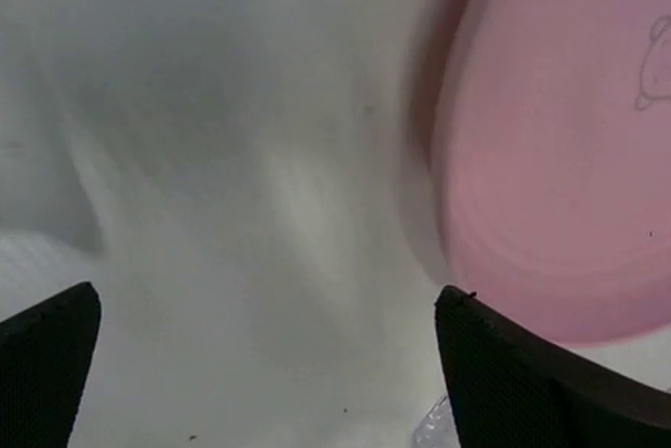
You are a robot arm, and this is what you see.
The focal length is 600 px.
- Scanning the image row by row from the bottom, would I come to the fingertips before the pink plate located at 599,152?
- Yes.
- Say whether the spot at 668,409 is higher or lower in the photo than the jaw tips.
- The spot at 668,409 is lower in the photo.
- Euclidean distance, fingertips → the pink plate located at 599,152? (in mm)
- My estimate: 122 mm.
